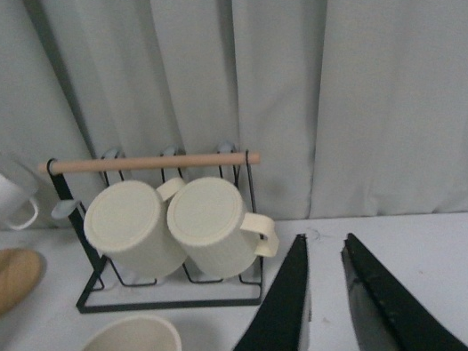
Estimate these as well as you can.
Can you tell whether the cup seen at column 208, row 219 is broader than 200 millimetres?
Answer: No.
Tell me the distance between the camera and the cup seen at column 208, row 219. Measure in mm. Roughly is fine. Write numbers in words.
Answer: Three hundred thirty-six millimetres.
